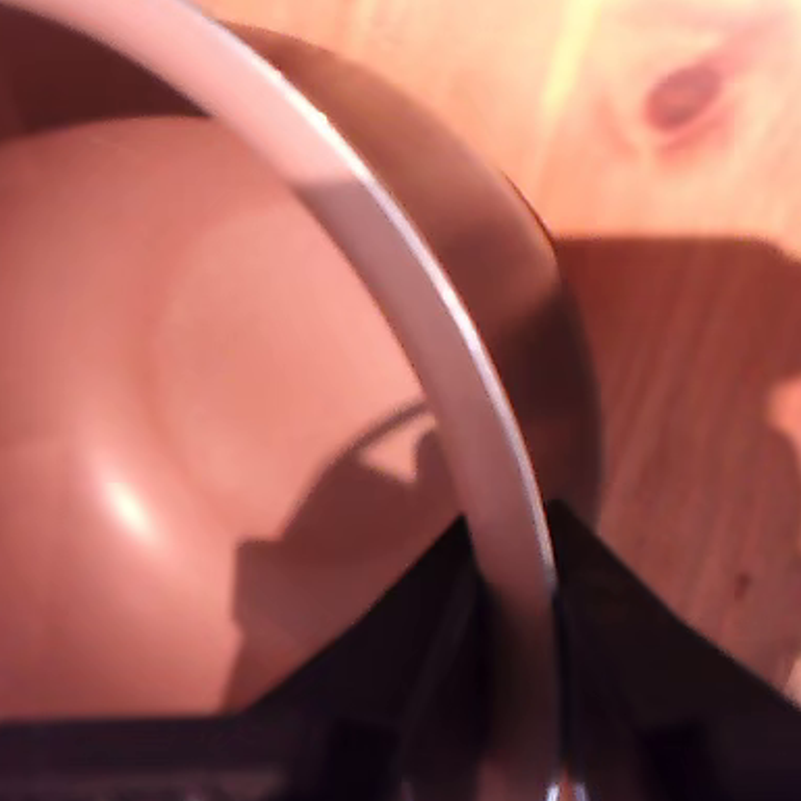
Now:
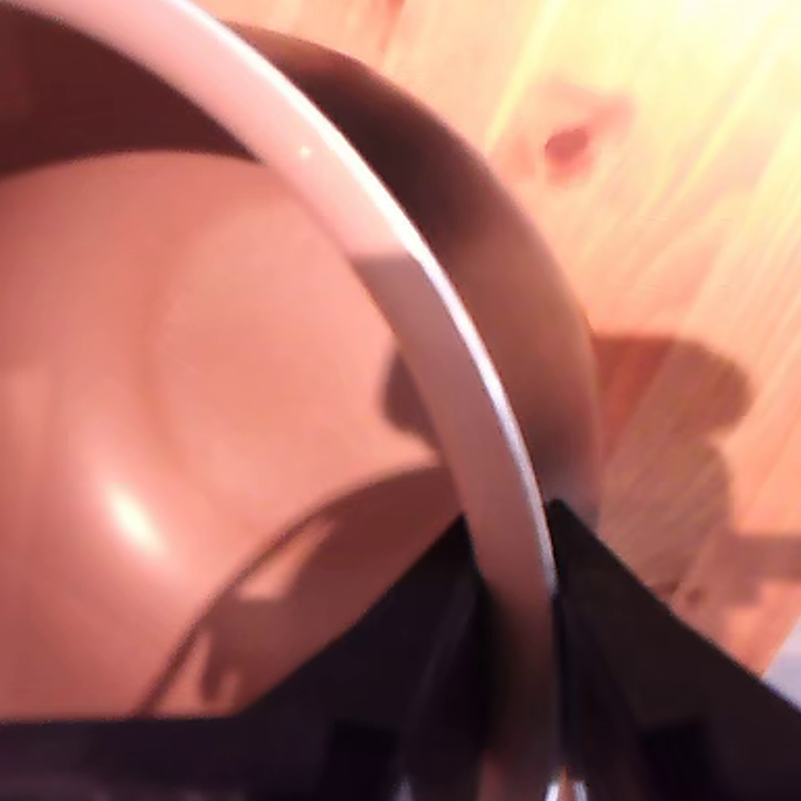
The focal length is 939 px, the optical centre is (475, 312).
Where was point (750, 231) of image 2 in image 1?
out of view
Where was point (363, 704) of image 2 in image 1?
on the gripper
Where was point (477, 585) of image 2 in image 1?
on the gripper
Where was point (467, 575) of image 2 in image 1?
on the gripper
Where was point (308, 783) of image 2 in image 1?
on the gripper
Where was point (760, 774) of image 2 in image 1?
on the gripper
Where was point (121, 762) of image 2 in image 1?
on the gripper
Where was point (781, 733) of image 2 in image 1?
on the gripper
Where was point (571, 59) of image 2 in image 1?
out of view
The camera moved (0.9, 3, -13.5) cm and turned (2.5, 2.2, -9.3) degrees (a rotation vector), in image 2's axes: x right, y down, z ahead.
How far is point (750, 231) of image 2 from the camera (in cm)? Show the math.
Match in image 1: out of view, so can't triangulate
Depth by eye ≈ 32.3 cm
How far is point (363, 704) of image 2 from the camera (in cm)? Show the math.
Match in image 1: it moves with the camera, so can't triangulate
Depth by eye ≈ 8.1 cm
